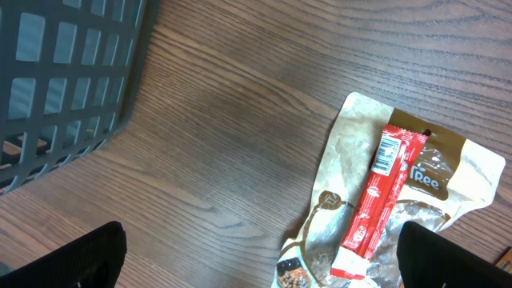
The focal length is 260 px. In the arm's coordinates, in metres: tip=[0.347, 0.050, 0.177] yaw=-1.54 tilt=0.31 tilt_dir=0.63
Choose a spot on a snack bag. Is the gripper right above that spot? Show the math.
Snack bag: pixel (456, 170)
Where the gripper would land: (288, 143)
Offset right in the image ~ 0.151 m
Offset up in the image ~ -0.014 m
Image right, in the arm's axes = (cos(yaw), sin(yaw)) = (cos(-1.54), sin(-1.54)) = (0.031, -1.000)
Image up, in the arm's axes = (-sin(yaw), cos(yaw)) = (1.000, 0.031)
Move = offset right * image right + offset up * image up = 0.151 * (0.031, -1.000) + (-0.014) * (1.000, 0.031) = (-0.009, -0.151) m
Goal = tip + move = (0.347, 0.050) + (-0.009, -0.151) = (0.338, -0.101) m
Length of the move = sqrt((-0.009)**2 + (-0.151)**2) = 0.151 m
Lined up (within 0.02 m)? 0.151 >= 0.02, so no
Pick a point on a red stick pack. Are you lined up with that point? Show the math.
Red stick pack: pixel (402, 142)
Where the gripper would land: (288, 143)
Offset right in the image ~ 0.097 m
Offset up in the image ~ 0.012 m
Image right, in the arm's axes = (cos(yaw), sin(yaw)) = (cos(-1.54), sin(-1.54)) = (0.031, -1.000)
Image up, in the arm's axes = (-sin(yaw), cos(yaw)) = (1.000, 0.031)
Move = offset right * image right + offset up * image up = 0.097 * (0.031, -1.000) + 0.012 * (1.000, 0.031) = (0.015, -0.097) m
Goal = tip + move = (0.347, 0.050) + (0.015, -0.097) = (0.362, -0.047) m
Length of the move = sqrt(0.015**2 + (-0.097)**2) = 0.098 m
Lined up (within 0.02 m)? 0.098 >= 0.02, so no
